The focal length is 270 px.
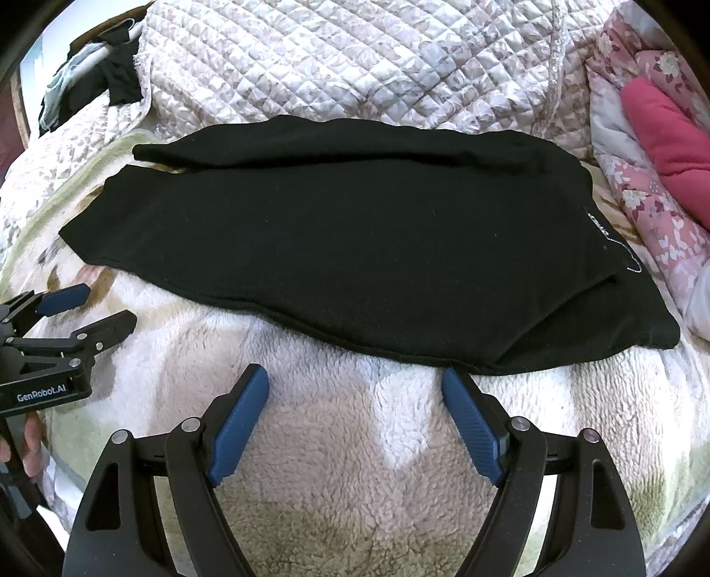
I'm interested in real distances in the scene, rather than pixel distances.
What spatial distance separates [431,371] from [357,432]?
0.040 meters

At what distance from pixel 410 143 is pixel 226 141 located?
230mm

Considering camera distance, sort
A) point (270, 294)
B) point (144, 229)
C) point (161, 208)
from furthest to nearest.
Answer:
point (161, 208), point (144, 229), point (270, 294)

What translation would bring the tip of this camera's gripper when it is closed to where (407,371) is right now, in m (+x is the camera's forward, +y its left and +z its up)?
(-0.016, -0.022, 0.005)

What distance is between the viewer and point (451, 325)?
0.114m

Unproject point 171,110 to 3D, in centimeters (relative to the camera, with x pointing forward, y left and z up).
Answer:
(36.0, 36.8, 37.8)

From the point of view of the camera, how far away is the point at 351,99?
1.089 feet

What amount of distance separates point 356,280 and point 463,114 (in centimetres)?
36.5

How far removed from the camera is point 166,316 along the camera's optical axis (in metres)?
0.134

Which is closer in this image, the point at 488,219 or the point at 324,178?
the point at 488,219

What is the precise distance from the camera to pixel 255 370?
10.3 cm

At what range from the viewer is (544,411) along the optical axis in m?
0.094

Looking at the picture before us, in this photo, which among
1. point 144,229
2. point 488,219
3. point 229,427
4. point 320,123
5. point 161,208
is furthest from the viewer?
point 320,123

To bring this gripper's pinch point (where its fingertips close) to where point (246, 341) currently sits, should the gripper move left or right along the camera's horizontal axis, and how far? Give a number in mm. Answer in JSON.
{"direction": "left", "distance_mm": 53}

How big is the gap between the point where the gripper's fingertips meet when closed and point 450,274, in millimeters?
68

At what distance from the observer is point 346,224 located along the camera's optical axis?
0.164m

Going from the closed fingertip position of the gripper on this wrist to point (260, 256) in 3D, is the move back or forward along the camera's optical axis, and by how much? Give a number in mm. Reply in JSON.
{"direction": "forward", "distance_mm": 23}

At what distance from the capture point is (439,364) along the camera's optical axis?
0.110 m

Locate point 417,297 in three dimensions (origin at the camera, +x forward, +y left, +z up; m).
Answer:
(0.126, -0.030, 0.000)

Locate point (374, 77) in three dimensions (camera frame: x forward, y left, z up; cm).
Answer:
(30.1, -3.0, 32.0)

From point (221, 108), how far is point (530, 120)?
0.522 m

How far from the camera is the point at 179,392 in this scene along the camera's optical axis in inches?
4.14

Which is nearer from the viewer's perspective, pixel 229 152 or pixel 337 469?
pixel 337 469

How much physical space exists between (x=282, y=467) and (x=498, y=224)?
18.0cm

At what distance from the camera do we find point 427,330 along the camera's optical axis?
0.375 ft

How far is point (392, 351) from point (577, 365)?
0.104 m
